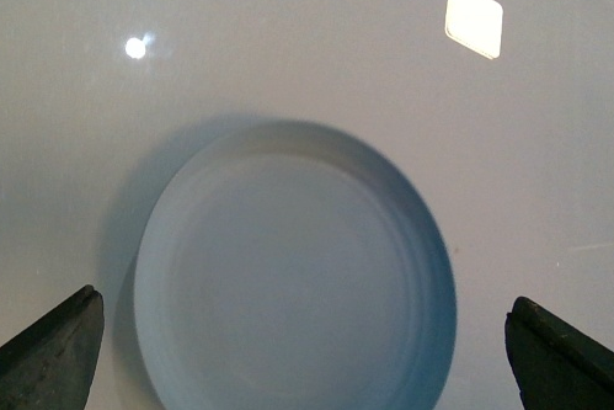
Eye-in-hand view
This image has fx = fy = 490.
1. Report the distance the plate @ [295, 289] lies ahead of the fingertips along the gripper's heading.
Roughly 15.2 cm ahead of the tips.
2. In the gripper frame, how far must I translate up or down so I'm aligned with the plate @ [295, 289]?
It's 12.1 cm down in the gripper's frame.
